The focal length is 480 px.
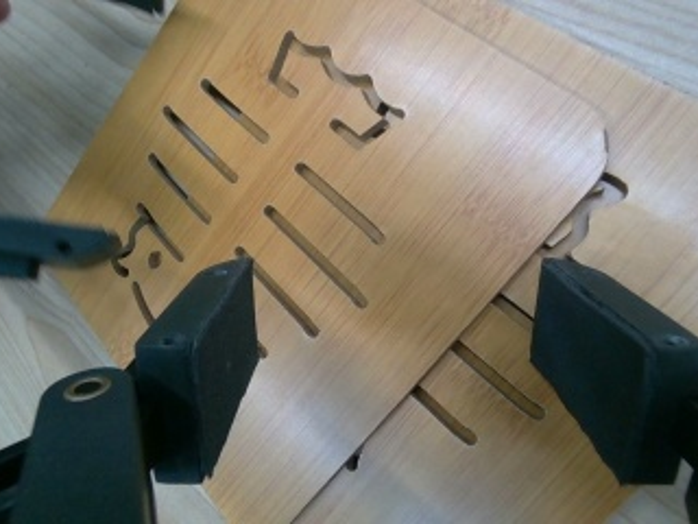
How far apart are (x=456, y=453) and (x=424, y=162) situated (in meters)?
0.071

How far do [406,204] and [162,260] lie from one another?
0.257 ft

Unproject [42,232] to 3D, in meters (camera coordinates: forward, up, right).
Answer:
(0.115, 0.007, -0.074)

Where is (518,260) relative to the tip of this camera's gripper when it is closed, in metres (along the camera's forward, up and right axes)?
(-0.007, 0.007, 0.027)

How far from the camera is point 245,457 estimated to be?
134 millimetres

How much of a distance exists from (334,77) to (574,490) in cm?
11.8

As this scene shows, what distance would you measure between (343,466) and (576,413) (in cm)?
6.5

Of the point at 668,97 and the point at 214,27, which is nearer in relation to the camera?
the point at 668,97

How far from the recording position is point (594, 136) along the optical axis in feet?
0.339

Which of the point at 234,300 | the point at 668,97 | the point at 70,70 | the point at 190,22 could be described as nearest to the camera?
the point at 234,300

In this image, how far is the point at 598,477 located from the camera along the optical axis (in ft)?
0.316

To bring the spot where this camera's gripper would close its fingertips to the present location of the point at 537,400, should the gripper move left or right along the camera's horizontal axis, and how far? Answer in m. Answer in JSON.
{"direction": "right", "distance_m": 0.031}

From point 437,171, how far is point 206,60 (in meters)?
0.087

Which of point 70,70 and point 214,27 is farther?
point 70,70

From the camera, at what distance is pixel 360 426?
0.121m

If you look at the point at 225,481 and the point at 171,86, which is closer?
the point at 225,481

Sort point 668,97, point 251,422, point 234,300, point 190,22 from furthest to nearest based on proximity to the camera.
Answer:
1. point 190,22
2. point 251,422
3. point 668,97
4. point 234,300

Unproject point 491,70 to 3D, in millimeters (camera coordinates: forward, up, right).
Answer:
(114, 46, 35)

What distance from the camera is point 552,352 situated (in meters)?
0.085

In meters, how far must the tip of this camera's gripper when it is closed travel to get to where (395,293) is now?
0.008

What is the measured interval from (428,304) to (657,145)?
0.198ft

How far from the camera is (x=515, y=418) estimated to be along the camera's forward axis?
0.105 meters

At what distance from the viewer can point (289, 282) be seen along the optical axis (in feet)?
0.434

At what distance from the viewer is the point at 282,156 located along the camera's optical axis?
138mm

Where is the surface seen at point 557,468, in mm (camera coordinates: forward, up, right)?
(101, -44, 45)

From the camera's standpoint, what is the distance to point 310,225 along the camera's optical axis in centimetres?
13.2

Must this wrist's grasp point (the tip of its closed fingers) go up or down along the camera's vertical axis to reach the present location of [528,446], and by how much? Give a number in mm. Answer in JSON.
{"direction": "down", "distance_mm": 34}
